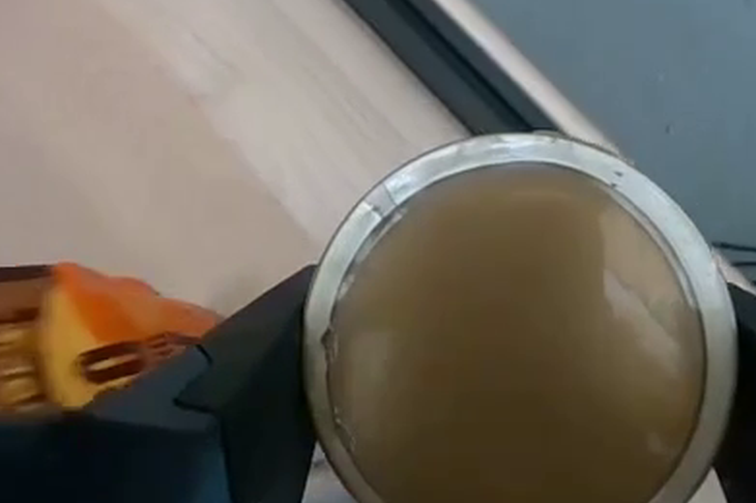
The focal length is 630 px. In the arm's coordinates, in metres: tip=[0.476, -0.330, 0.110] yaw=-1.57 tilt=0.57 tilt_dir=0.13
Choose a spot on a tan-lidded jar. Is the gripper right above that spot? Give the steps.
Tan-lidded jar: at (517, 339)
Where the gripper would land: (512, 292)
Offset right in the picture ≈ 0.000 m
Offset up in the picture ≈ -0.007 m
Picture right, in the arm's axes = (cos(yaw), sin(yaw)) = (cos(-1.57), sin(-1.57)) = (0.001, -1.000)
Picture up, in the arm's axes = (-sin(yaw), cos(yaw)) = (1.000, 0.001)
Move = offset right × picture right + offset up × picture up = 0.000 × (0.001, -1.000) + (-0.007) × (1.000, 0.001) = (-0.007, 0.000) m
Target = tip + move = (0.476, -0.330) + (-0.007, 0.000) = (0.469, -0.330) m
Length of the move = √((-0.007)² + 0.000²) = 0.007 m
Lined up (within 0.02 m)? 0.007 < 0.02, so yes
